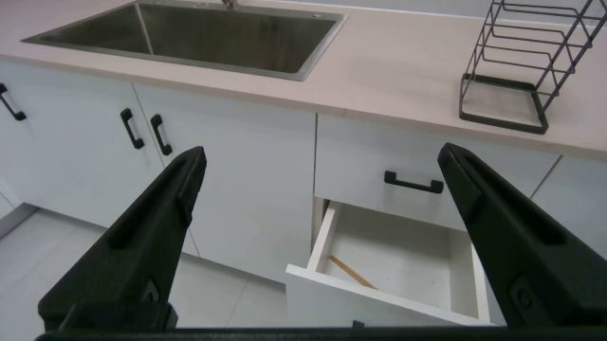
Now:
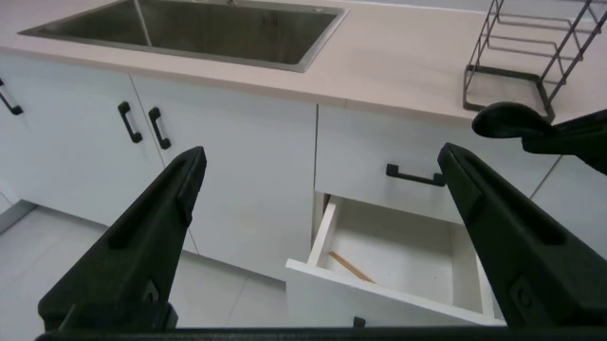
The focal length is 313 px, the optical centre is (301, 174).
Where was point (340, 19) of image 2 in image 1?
[340, 25]
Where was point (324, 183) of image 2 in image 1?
[323, 188]
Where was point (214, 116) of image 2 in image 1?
[215, 123]
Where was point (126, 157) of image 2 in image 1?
[128, 162]
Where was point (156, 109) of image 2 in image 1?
[157, 116]
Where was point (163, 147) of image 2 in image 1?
[165, 153]
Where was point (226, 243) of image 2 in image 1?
[226, 247]
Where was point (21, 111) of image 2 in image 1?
[24, 117]
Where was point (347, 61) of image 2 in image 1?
[346, 69]
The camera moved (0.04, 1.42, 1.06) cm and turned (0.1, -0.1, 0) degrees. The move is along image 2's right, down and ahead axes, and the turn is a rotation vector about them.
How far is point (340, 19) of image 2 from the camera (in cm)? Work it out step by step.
Same point in image 1: (340, 25)
Lens distortion: small
With the camera's turn undone = (340, 25) rotated by (-0.1, 0.1, 0) degrees = (341, 26)
Shift in y = 26 - 19 = 7 px, too small to triangulate
Estimated depth ≈ 80.3 cm
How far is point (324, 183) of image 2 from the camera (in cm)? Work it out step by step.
Same point in image 1: (323, 188)
Lens distortion: small
With the camera's turn undone = (323, 188) rotated by (-0.1, 0.1, 0) degrees = (324, 189)
Shift in y = 189 - 183 = 6 px, too small to triangulate
Estimated depth ≈ 64.7 cm
